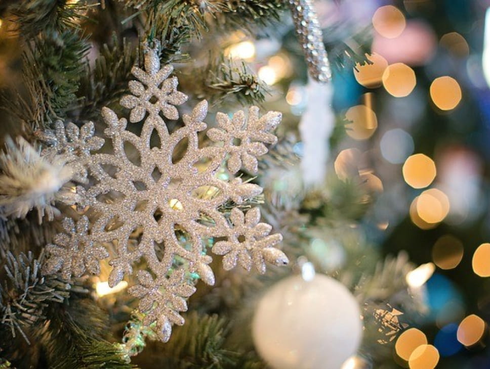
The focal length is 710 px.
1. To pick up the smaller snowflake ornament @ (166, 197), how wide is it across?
A gripper closing on the smaller snowflake ornament @ (166, 197) needs an opening of about 4.5 inches.
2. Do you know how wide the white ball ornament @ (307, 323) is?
Width-wise, the white ball ornament @ (307, 323) comes in at 2.2 inches.
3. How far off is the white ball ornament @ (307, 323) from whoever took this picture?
Relative to the camera, the white ball ornament @ (307, 323) sits at a depth of 14.5 inches.
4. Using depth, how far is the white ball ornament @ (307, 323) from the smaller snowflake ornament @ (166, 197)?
In the real scene, the white ball ornament @ (307, 323) and the smaller snowflake ornament @ (166, 197) are separated by 3.9 inches, point to point.
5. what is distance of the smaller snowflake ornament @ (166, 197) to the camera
The camera sees the smaller snowflake ornament @ (166, 197) at a depth of 13.3 inches.
